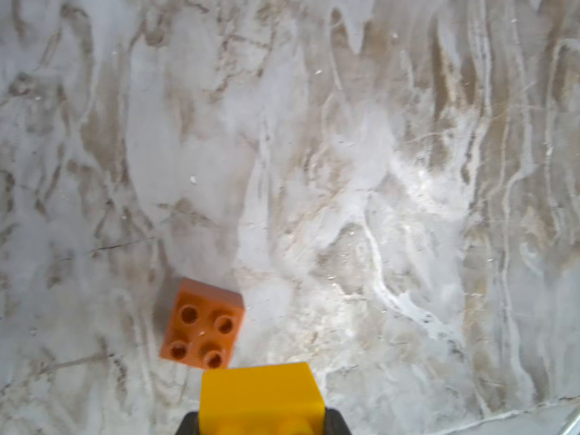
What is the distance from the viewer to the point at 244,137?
0.162 m

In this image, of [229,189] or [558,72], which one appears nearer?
[229,189]

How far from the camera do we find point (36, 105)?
0.143 metres

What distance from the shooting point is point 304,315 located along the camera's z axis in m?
0.178

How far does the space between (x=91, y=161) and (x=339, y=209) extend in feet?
0.394

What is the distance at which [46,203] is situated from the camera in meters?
0.147

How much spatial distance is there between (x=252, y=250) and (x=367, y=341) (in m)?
0.080

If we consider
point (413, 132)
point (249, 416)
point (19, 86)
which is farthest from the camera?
point (413, 132)

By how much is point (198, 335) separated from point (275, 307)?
43mm

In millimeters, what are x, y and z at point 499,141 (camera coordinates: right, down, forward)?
(108, -36, 189)

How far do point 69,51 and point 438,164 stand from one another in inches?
7.16

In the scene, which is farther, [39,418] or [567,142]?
[567,142]

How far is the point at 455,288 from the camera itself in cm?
19.4

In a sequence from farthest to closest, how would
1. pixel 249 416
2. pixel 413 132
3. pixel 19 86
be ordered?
1. pixel 413 132
2. pixel 19 86
3. pixel 249 416

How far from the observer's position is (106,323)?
0.519ft

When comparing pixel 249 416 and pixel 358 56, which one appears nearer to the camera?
pixel 249 416

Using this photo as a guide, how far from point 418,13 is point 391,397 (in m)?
0.189

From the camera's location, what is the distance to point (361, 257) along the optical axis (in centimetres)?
18.1

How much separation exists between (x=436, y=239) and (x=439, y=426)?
0.106 meters

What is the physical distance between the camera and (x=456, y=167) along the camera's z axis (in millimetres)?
186

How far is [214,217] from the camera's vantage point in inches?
6.44

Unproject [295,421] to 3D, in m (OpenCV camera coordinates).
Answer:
(0.001, 0.048, 0.082)

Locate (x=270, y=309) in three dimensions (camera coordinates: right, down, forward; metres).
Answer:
(-0.011, 0.045, 0.174)
